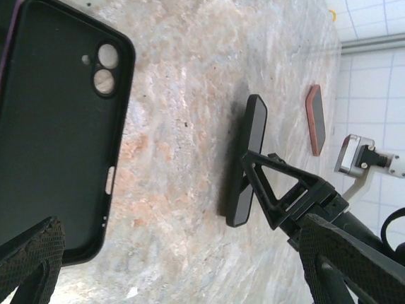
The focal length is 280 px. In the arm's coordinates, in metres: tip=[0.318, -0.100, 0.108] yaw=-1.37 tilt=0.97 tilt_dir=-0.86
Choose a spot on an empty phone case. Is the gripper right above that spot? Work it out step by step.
Empty phone case: pixel (51, 141)
Going straight down, the gripper lands at: (47, 188)
Gap right in the picture ≈ 0.004 m
Gap up in the picture ≈ 0.027 m
Picture right, in the arm's axes = (cos(yaw), sin(yaw)) = (cos(-1.37), sin(-1.37)) = (0.199, -0.980)
Picture up, in the arm's axes = (-sin(yaw), cos(yaw)) = (0.980, 0.199)
Move = gap right × picture right + gap up × picture up = 0.004 × (0.199, -0.980) + 0.027 × (0.980, 0.199) = (0.027, 0.001) m
New position = tip + move = (0.318, -0.100) + (0.027, 0.001) = (0.345, -0.099) m
Length of the move = √(0.027² + 0.001²) = 0.027 m
Lined up (within 0.02 m)? 0.027 ≥ 0.02, so no
